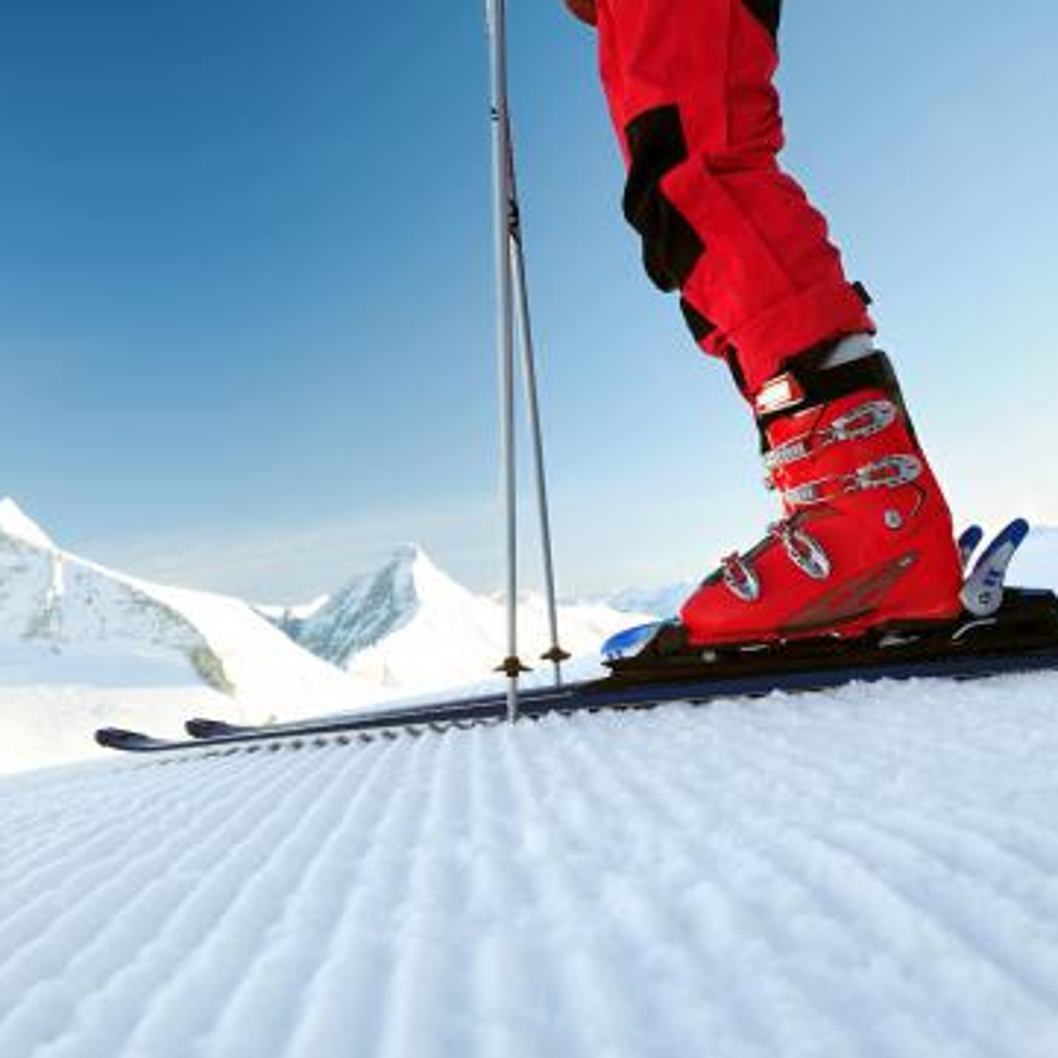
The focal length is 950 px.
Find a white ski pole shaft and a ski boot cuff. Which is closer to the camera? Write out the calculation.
White ski pole shaft: at (534, 426), depth ≈ 118.1 cm
Ski boot cuff: at (822, 382), depth ≈ 102.5 cm
Compare the depths: 102.5 < 118.1
Closer: ski boot cuff
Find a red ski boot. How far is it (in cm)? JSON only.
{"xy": [836, 514], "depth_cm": 102.8}
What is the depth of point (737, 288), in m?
1.030
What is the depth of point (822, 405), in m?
1.025
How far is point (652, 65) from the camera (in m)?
1.030
